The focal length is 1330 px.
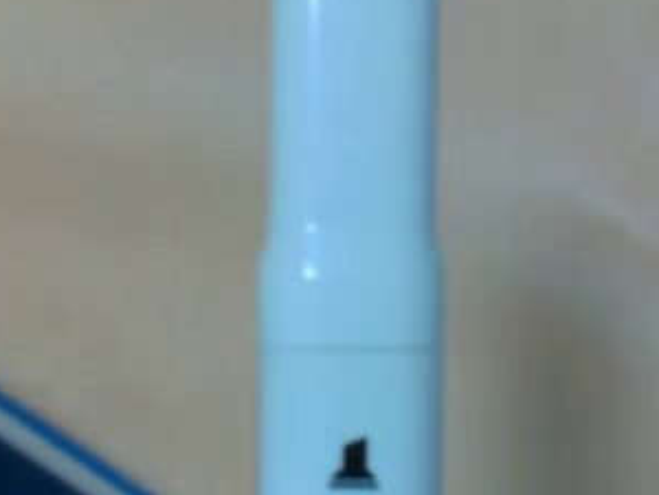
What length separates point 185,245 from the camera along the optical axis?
0.232 m

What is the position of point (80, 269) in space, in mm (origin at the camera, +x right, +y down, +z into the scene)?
(-43, 4, 232)

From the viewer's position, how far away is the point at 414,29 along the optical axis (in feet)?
0.341

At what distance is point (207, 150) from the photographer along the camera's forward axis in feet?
0.752

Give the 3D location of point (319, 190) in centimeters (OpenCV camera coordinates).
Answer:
(-0.1, -0.4, 10.3)

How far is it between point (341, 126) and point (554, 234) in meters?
0.137

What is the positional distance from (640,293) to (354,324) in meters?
0.144

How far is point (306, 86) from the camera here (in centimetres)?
10.3

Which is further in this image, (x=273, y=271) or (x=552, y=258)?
(x=552, y=258)

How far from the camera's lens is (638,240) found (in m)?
0.235

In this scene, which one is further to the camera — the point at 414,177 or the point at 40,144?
the point at 40,144

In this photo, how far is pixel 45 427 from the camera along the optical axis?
0.236 m

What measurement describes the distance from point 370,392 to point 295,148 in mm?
20

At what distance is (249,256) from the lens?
23.3 cm

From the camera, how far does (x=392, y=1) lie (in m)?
0.103

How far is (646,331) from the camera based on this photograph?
0.781 ft

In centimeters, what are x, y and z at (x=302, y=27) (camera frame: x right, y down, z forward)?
(-0.2, -1.7, 10.3)

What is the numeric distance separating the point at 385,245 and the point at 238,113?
129 millimetres

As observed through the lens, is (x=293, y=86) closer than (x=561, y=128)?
Yes
